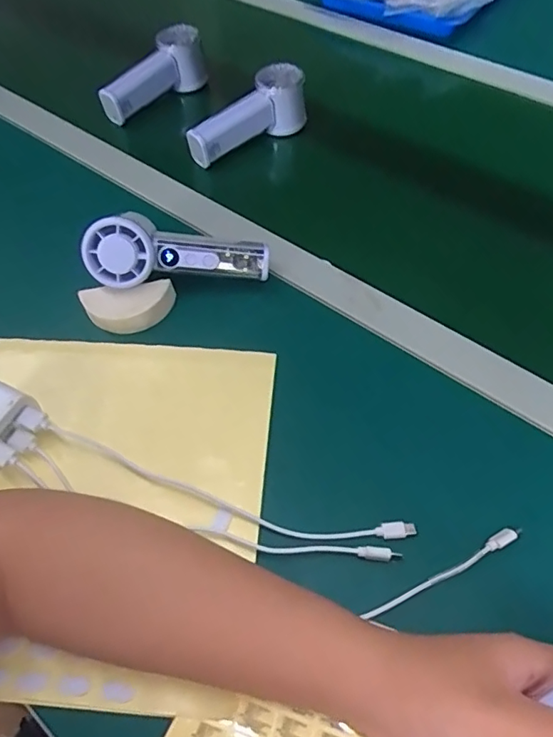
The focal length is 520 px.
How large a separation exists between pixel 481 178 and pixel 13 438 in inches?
28.08

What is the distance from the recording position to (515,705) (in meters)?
0.225

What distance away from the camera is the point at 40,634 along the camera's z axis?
0.870 ft

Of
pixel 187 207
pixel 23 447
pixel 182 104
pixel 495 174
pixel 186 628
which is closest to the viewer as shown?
pixel 186 628

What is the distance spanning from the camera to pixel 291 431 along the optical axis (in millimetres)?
442

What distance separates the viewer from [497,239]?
2.690 ft

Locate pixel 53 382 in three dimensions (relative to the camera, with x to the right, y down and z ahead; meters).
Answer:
(-0.183, 0.011, 0.423)

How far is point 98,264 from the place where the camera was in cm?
42.4

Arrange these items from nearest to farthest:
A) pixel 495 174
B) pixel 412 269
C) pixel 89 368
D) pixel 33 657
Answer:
pixel 33 657, pixel 89 368, pixel 495 174, pixel 412 269

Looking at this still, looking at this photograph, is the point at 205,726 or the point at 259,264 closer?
the point at 205,726

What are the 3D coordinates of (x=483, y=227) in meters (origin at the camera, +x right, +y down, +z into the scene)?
(0.326, -0.222, 0.811)

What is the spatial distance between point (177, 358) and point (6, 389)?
0.128m

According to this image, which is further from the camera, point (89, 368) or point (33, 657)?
point (89, 368)

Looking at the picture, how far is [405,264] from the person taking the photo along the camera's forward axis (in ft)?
2.787

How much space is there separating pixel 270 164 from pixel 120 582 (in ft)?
1.756

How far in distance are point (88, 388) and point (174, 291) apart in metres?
0.111

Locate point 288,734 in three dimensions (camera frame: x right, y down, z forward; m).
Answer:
(0.006, 0.201, 0.284)

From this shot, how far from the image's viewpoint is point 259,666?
261 millimetres

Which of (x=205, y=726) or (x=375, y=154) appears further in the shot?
(x=375, y=154)

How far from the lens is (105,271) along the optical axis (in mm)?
429

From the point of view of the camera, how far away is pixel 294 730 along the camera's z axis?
28.5cm

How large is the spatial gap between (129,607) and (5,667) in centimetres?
10.8

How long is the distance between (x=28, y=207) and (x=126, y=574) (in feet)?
2.444
